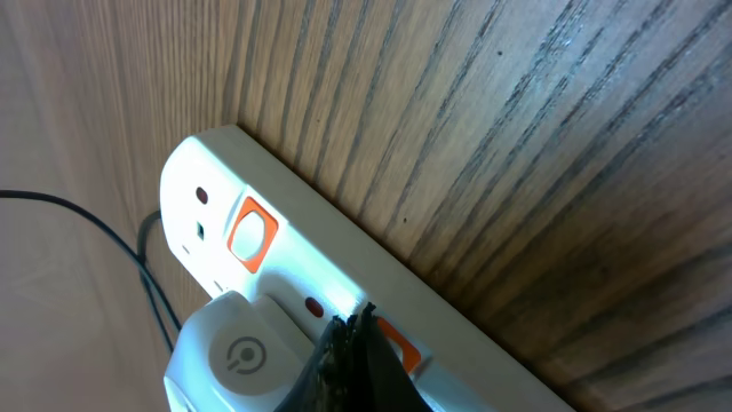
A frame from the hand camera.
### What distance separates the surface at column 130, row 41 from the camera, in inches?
6.6 inches.

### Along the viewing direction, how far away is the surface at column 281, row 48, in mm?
110 millimeters.

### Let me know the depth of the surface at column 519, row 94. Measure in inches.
2.9 inches.

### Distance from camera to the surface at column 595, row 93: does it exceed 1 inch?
Yes.

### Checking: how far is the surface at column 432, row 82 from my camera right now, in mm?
85 millimeters.

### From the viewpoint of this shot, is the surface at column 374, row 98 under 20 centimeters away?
Yes.

